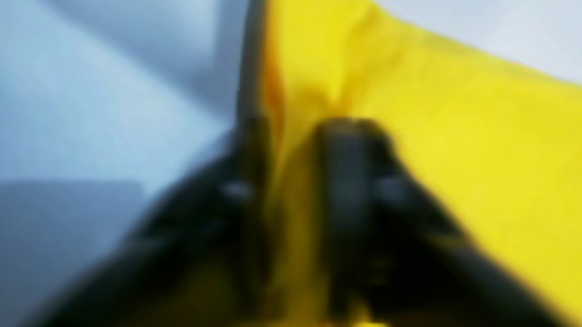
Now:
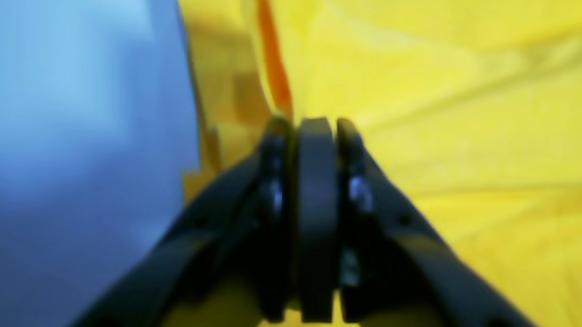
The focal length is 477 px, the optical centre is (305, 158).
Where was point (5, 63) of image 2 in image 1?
out of view
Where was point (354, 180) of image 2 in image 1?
on the gripper
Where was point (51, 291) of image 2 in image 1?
out of view
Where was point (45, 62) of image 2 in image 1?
out of view
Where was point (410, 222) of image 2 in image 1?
on the gripper
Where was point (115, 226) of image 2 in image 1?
out of view
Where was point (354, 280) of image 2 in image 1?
on the gripper
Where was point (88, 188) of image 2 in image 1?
out of view
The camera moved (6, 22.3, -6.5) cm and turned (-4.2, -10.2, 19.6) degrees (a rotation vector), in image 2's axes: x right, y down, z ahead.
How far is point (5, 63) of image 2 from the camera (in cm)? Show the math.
In image 1: out of view, so can't triangulate
Estimated depth ≈ 21.3 cm
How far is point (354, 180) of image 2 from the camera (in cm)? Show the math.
In image 1: it moves with the camera, so can't triangulate
Estimated depth ≈ 9.5 cm
